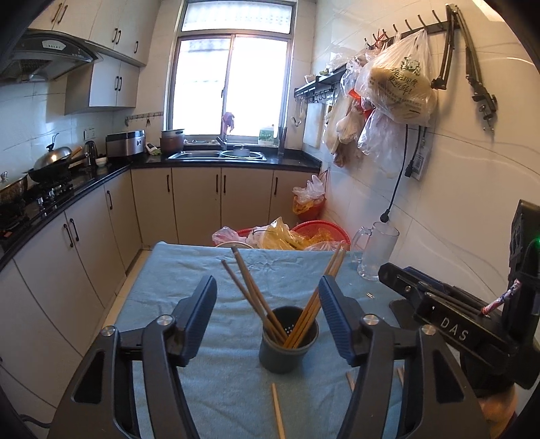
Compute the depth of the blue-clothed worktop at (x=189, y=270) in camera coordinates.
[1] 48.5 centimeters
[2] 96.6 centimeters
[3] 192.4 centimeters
[1] 48.5 centimeters

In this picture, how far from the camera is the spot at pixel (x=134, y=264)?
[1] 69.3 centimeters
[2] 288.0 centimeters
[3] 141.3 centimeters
[3] 141.3 centimeters

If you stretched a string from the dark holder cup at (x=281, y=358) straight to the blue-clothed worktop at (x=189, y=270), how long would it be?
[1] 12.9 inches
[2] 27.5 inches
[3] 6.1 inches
[1] 12.9 inches

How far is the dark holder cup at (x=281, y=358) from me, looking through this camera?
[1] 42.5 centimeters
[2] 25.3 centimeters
[2] 25.3 centimeters

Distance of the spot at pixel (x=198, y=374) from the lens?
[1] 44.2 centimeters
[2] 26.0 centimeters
[2] 26.0 centimeters

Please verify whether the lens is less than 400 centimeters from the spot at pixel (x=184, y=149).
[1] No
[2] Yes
[2] Yes

